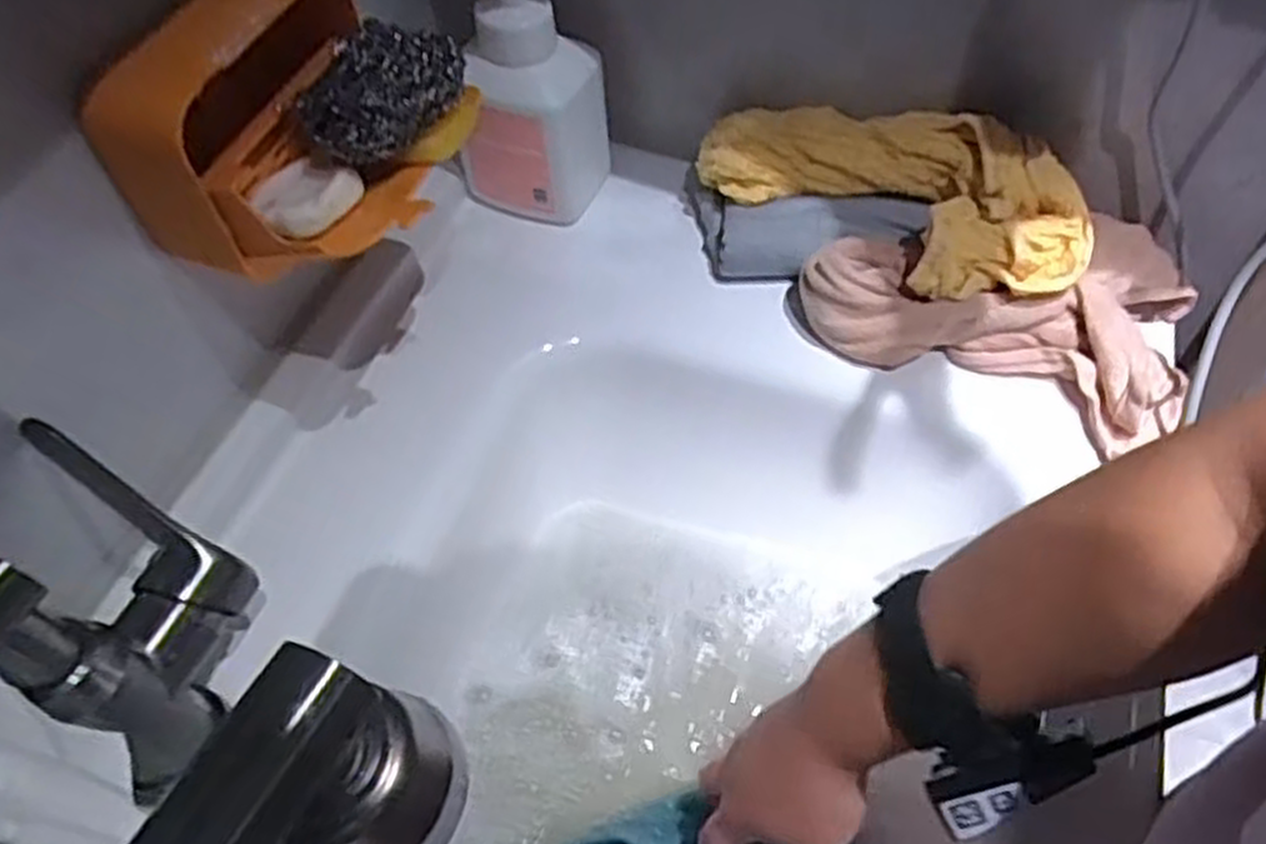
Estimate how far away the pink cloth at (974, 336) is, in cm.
59.1
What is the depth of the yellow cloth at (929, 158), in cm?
57.4
